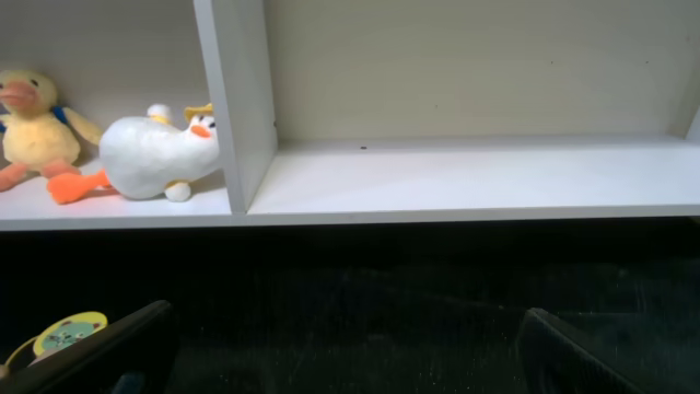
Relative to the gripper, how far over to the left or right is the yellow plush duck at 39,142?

left: 0.335 metres

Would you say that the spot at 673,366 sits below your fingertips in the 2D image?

yes

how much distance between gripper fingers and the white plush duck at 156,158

0.286 metres

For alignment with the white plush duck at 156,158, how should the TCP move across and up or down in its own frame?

left: 0.175 metres, then down: 0.044 metres

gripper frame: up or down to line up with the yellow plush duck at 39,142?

down

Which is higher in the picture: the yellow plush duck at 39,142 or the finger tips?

the yellow plush duck at 39,142

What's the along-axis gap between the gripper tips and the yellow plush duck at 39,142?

0.284 metres

